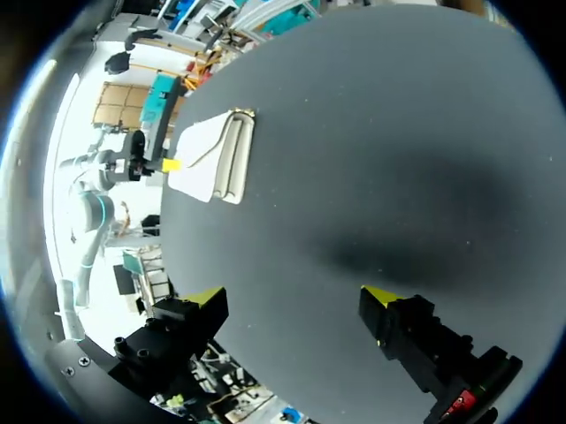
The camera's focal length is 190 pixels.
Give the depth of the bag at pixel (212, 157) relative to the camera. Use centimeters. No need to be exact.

23 centimeters.

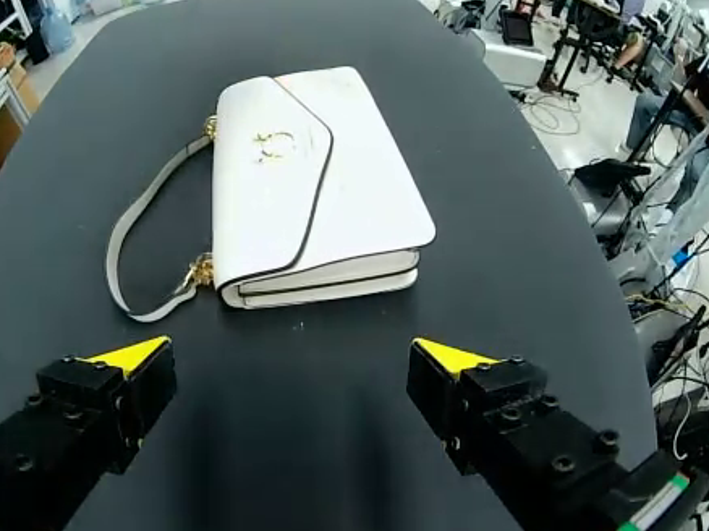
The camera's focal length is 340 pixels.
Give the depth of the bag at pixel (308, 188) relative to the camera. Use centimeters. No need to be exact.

21 centimeters.

